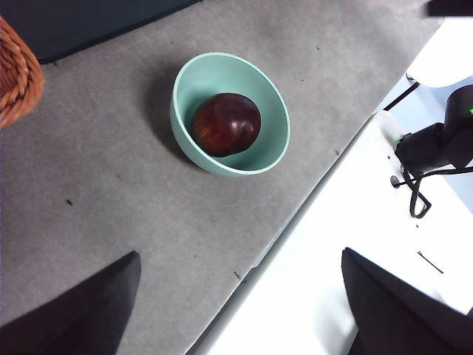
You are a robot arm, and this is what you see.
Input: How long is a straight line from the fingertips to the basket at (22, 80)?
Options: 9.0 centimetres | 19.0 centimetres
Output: 19.0 centimetres
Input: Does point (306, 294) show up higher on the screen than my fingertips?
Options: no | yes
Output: no
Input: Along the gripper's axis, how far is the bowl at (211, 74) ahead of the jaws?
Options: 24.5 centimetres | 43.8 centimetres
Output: 24.5 centimetres
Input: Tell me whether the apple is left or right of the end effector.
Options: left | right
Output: left
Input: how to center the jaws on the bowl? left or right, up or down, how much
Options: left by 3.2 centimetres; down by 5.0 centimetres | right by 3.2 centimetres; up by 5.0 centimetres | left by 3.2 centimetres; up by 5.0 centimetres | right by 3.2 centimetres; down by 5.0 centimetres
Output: left by 3.2 centimetres; up by 5.0 centimetres
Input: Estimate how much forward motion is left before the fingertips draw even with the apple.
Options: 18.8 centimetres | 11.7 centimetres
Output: 18.8 centimetres
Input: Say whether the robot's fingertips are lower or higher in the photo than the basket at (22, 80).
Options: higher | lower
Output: lower
